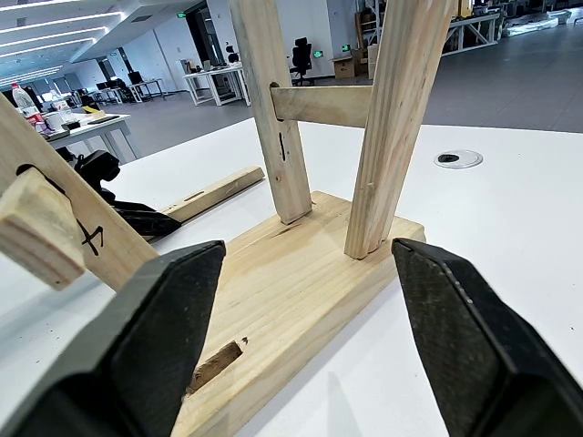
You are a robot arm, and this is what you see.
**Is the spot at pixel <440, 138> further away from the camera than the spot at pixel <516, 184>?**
yes

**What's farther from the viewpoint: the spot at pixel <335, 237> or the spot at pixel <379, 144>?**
the spot at pixel <335, 237>

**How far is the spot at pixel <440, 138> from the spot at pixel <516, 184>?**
161 mm

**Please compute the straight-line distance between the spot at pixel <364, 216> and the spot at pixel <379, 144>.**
47 mm

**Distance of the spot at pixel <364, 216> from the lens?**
173 mm

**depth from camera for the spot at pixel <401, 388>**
153 mm

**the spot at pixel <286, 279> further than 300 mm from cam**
no

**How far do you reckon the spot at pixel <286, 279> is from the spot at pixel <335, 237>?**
59 mm

